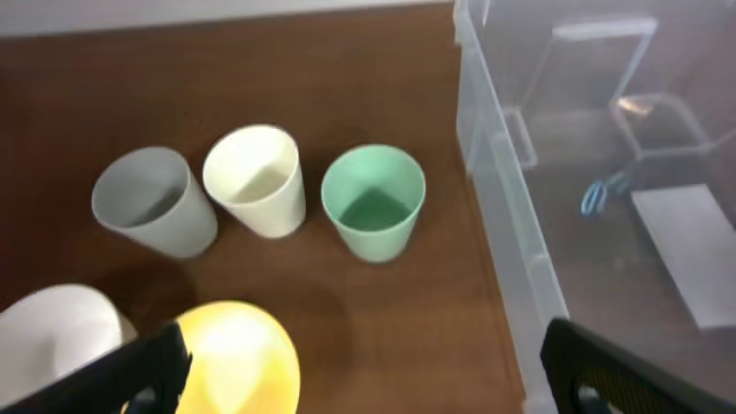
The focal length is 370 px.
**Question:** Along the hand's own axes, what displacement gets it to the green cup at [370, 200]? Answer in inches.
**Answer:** Right 0.1 in / down 2.9 in / forward 9.7 in

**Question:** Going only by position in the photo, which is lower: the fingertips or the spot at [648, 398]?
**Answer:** The spot at [648, 398]

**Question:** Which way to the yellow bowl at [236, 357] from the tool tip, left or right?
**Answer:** Left

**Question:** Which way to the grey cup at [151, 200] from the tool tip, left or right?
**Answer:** Left

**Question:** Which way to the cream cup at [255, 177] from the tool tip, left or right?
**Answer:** Left

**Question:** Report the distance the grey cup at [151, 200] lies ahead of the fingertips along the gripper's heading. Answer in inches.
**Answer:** ~9.4 in

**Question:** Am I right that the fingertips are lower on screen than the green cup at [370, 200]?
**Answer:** Yes

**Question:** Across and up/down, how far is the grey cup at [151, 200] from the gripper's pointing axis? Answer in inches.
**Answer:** Left 7.9 in / down 2.8 in

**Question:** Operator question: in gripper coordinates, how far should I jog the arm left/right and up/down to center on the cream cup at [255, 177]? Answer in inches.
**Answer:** Left 4.2 in / down 2.3 in

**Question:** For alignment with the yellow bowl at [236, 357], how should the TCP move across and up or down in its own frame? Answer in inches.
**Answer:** Left 4.2 in / down 6.6 in

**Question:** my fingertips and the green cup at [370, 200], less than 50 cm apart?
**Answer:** Yes

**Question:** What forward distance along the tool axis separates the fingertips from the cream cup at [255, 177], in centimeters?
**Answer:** ~26.0 cm

